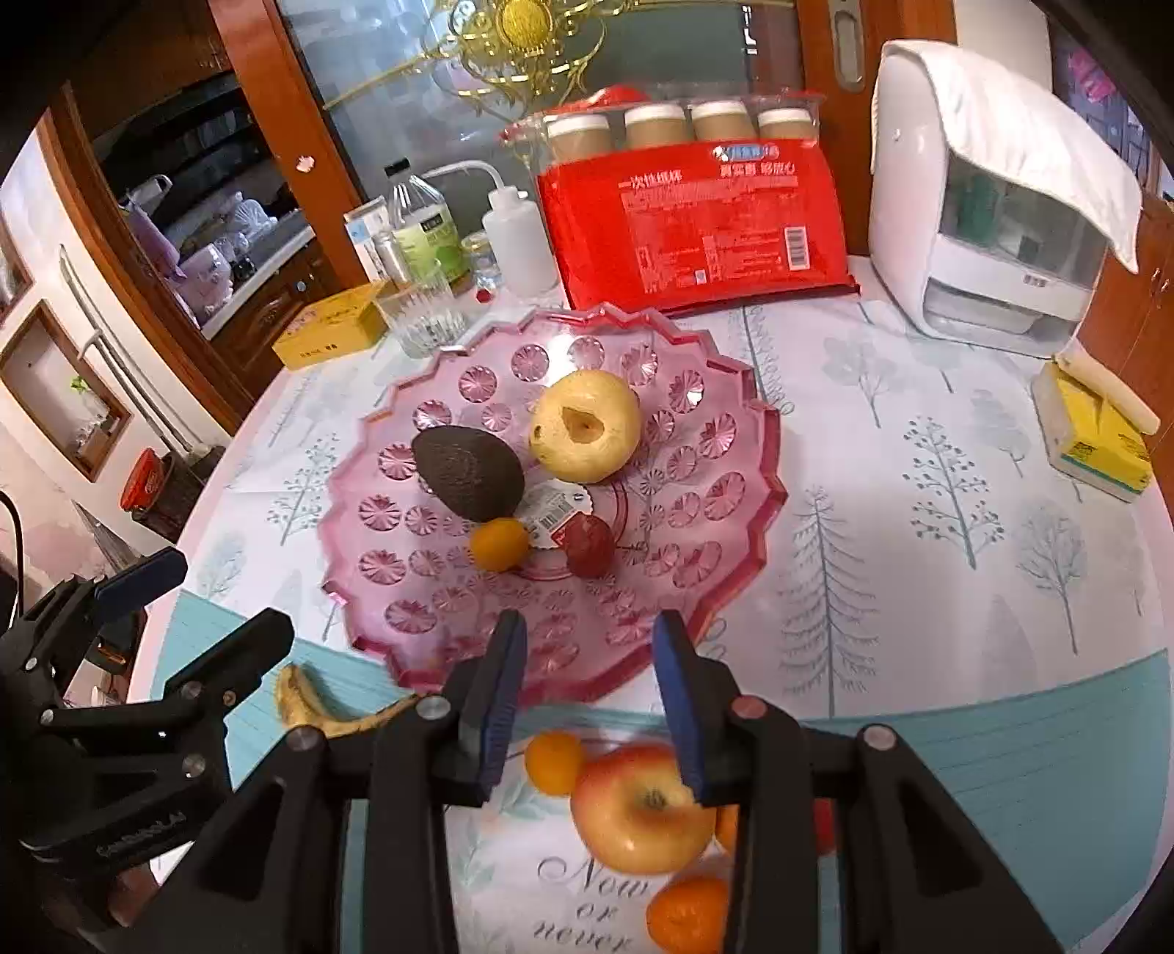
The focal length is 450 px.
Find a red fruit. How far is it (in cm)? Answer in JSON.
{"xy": [588, 544], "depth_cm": 24.2}
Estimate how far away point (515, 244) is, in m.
0.42
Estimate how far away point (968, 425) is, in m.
0.26
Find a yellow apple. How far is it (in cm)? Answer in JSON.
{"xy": [585, 425], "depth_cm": 26.8}
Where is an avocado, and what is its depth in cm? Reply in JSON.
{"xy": [470, 468], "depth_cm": 26.6}
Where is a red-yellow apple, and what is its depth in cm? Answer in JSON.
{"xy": [633, 809], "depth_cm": 14.6}
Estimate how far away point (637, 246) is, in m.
0.33
